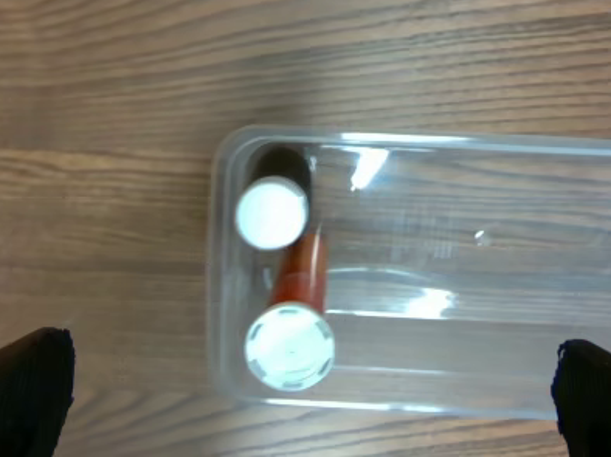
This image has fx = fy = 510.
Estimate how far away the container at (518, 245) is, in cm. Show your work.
True span ~ 19.1 cm
Edges: (504, 416), (514, 137)
Apparent span = sqrt((514 - 504)**2 + (416 - 137)**2) = 279 px
Distance = focal length * true span / apparent span = 510 * 19.1 / 279 = 34.9 cm
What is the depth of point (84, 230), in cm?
32.6
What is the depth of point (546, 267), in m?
0.33
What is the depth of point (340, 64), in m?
0.32
